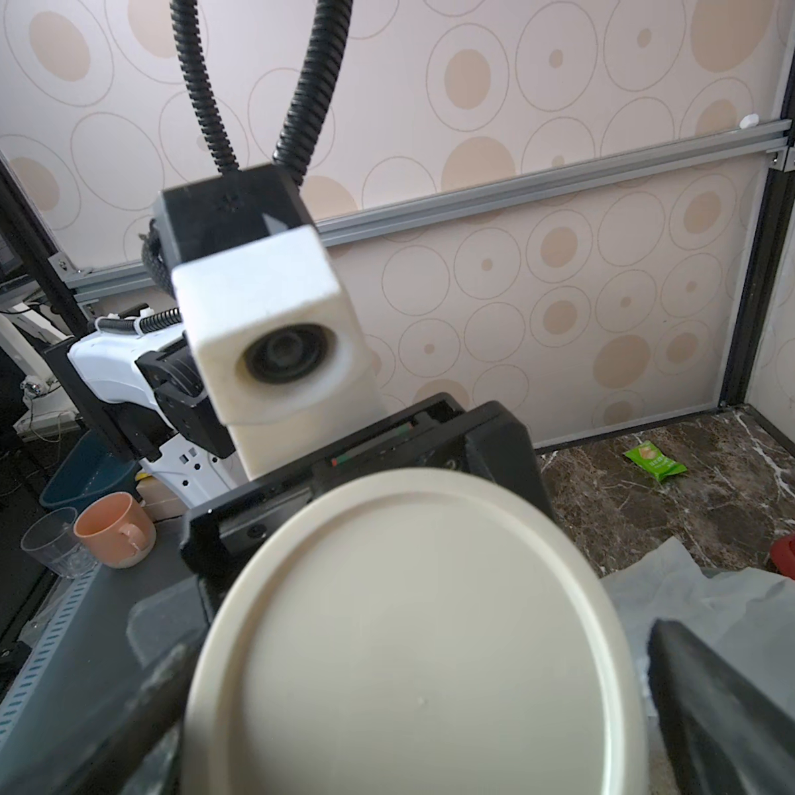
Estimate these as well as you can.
(1) Estimate how far from the lens the lid at pixel (x=415, y=655) is. Answer in inches. No need to be exact. Just the number.
Solution: 3
